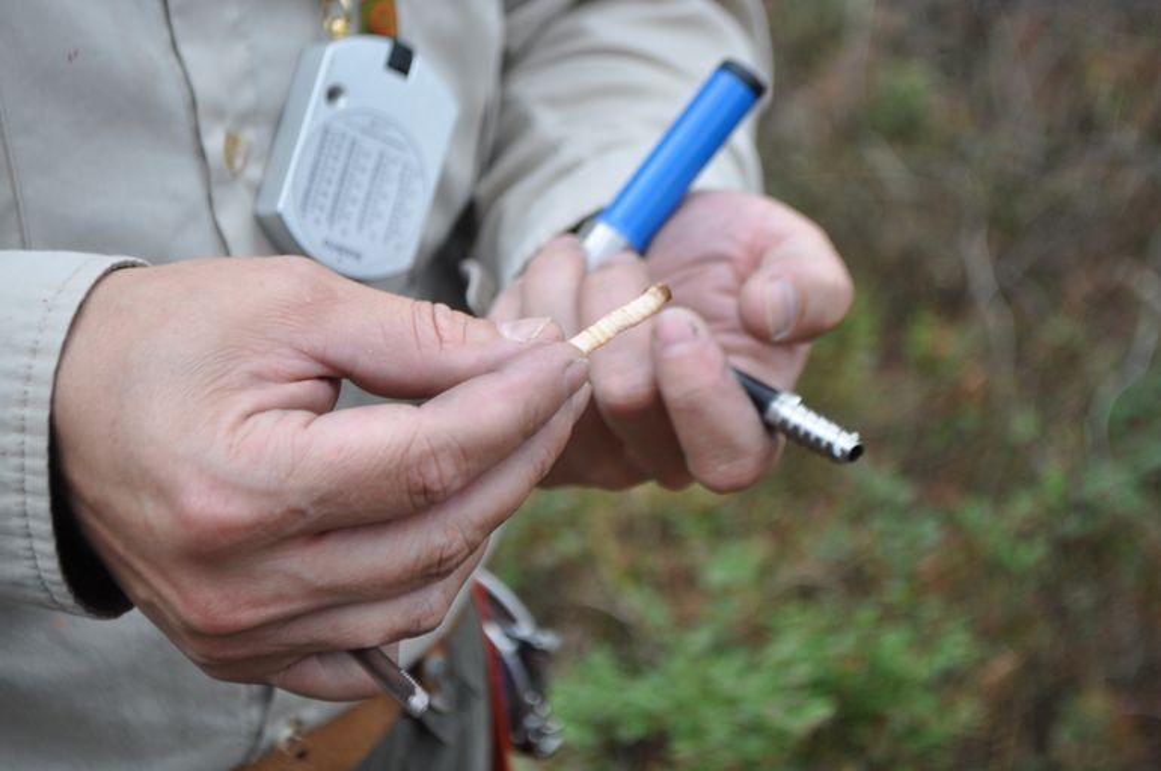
(1) Give me the depth of the pale wooden core located at (621,319). A rough figure will do.
Solution: Approximately 469 mm.
(2) Estimate the distance from the camera to the point at (425,353). A rough figure will do.
Solution: About 419 mm.
(3) Which one's further back, the white plastic device located at (356,156) or the point at (143,353)?
Solution: Probably the white plastic device located at (356,156).
(4) What distance separates the point at (143,353) from the white plastic device located at (356,156)? A rough figure will do.
Solution: The distance is about 149 mm.
(5) As seen in the photo, which lies farther from the camera: the point at (626,210) or the point at (178,485)?
Solution: The point at (626,210) is the more distant one.
(6) From the point at (178,485), how far is the pale wooden core located at (621,319)? A rough figure will do.
Solution: I get 131 mm.
